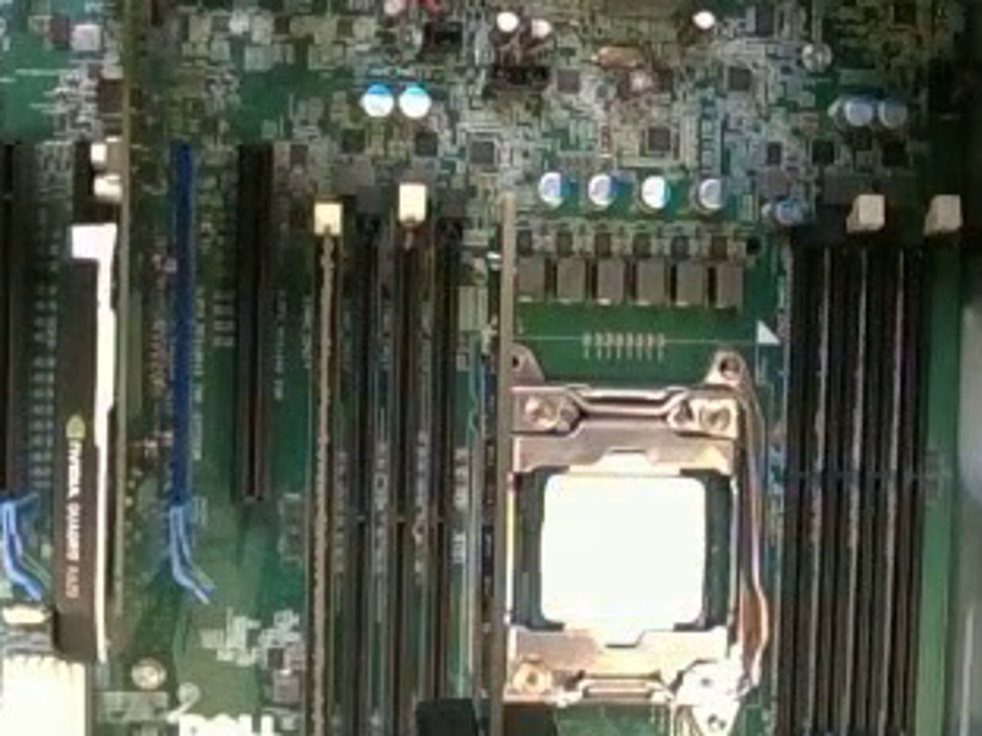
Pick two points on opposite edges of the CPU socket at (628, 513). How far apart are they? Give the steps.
True size ≈ 8.2 cm
Endpoints: (624, 701), (631, 386)
Size in the image = √((631 − 624)² + (701 − 386)²) = 315 px
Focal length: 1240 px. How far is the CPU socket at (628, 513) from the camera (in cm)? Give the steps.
Distance from the camera = focal length × true size / size in the image = 1240 × 8.2 / 315 = 32.3 cm
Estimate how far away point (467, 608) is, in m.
0.320
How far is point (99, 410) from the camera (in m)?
0.247
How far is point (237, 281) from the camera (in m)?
0.316
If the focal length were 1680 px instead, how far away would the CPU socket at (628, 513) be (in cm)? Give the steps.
Distance from the camera = focal length × true size / size in the image = 1680 × 8.2 / 315 = 43.7 cm
